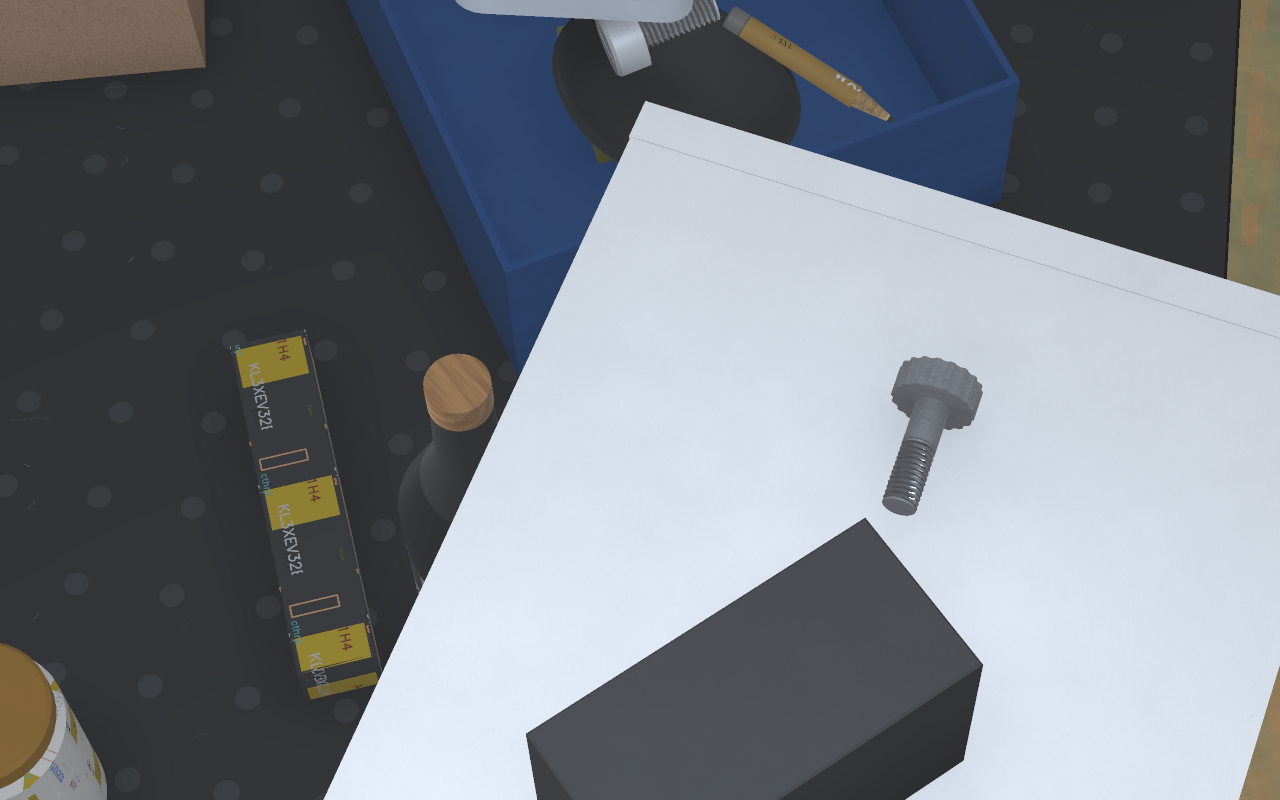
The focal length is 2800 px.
How far away does the bolt at [639, 35] sit from the point where this was shot in metres? Depth: 1.57 meters.
Roughly how far is the marker at [802, 63] from the box at [306, 516] in the actual scene in metres? ~0.38 meters
Figure out the depth difference between the surface at [533, 35] and the closer surface at [351, 650]
I need it in metres. It's 0.22 meters farther away.
How far into the scene is the box at [306, 516], counting from the camera in metres? Estimated at 1.50 meters.
Is the surface at [791, 42] less than 1 meter away from where the picture was taken? Answer yes or no. No.
dist the surface at [166, 649] to the bolt at [639, 35] in metres? Best guess: 0.43 meters.
